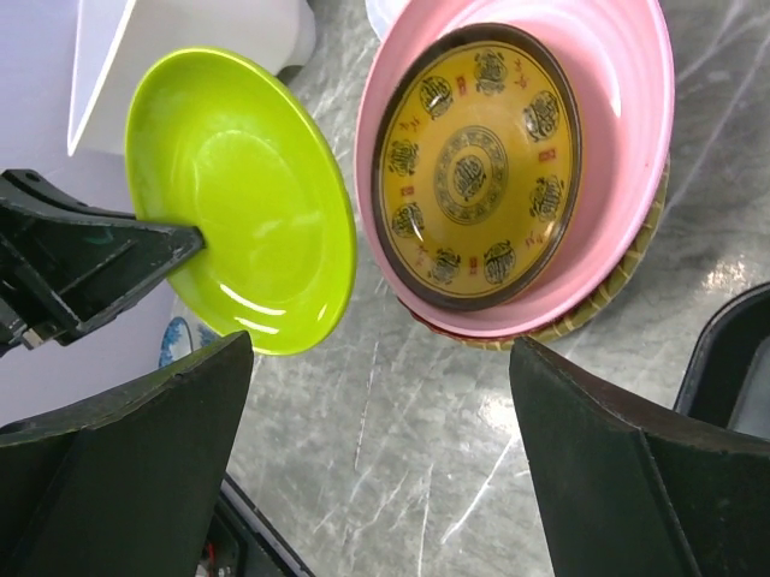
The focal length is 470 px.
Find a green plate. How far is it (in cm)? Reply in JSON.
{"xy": [229, 156], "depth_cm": 24.2}
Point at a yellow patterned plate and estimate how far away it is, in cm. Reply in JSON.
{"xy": [477, 171], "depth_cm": 26.3}
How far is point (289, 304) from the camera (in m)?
0.25
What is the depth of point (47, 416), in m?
0.08
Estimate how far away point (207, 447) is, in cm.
11.5
